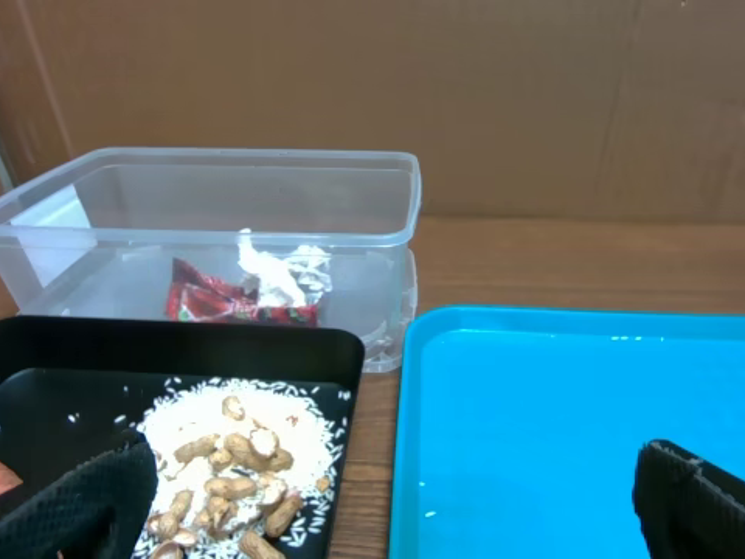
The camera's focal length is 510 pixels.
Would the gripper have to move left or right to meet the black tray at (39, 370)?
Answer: left
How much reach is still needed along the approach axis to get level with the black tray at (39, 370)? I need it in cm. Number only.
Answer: 22.4
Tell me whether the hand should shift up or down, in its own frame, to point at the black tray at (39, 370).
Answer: down
